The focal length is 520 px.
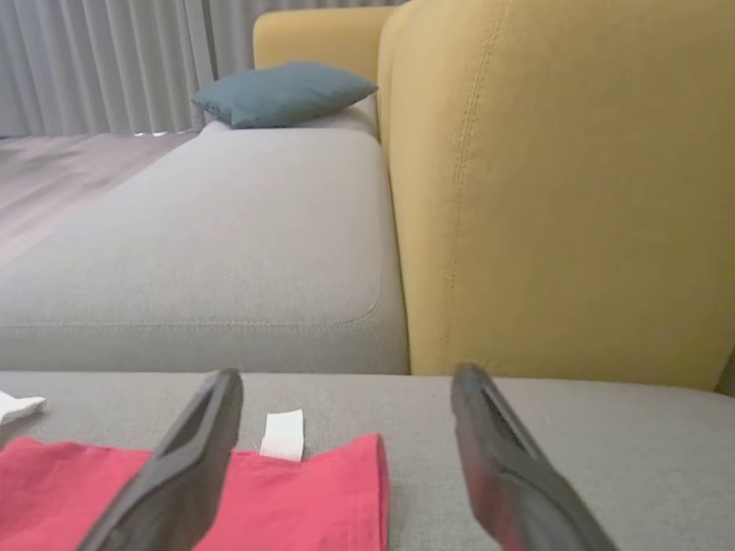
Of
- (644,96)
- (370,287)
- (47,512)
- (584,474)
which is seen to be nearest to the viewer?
(47,512)

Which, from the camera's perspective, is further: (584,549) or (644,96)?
(644,96)

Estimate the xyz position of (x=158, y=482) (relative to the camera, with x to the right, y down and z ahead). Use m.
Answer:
(-0.032, 0.032, 0.075)

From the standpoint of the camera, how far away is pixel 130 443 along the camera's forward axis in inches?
12.68

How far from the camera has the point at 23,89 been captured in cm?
353.1

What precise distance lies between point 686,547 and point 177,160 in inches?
44.96

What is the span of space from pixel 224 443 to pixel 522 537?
0.052m

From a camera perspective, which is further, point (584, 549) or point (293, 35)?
point (293, 35)

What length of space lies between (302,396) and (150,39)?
3.684m

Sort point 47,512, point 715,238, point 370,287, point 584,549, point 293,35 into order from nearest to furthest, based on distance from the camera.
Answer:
point 584,549 → point 47,512 → point 715,238 → point 370,287 → point 293,35

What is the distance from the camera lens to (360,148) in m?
1.311

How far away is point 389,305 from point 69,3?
374.1 centimetres

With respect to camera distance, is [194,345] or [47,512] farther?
[194,345]

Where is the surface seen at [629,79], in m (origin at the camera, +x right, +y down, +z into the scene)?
(0.191, -0.141, 0.408)

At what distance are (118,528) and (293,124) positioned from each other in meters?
1.659

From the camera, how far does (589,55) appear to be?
0.405 metres

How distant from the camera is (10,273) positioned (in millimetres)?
642

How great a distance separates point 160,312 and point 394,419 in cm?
33.5

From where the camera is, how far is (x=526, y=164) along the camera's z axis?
433 mm

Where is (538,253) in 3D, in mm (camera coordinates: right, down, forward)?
(146, -18, 460)

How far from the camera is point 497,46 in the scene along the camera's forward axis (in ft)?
1.386

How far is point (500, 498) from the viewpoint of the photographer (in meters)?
0.080

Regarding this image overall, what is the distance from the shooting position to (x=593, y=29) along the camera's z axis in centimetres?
40.2
